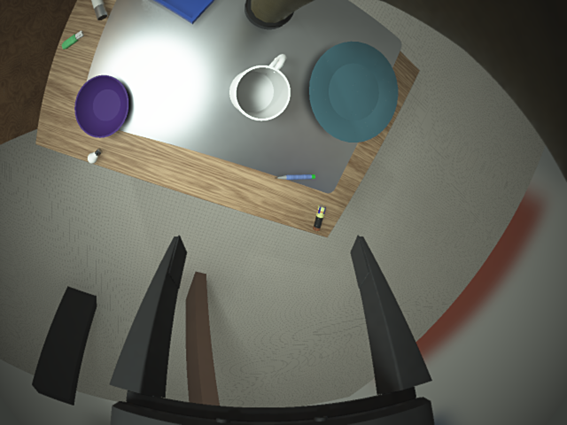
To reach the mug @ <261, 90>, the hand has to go left.
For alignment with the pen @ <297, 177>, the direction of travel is right.
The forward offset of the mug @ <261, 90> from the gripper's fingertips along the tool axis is 37.5 cm.
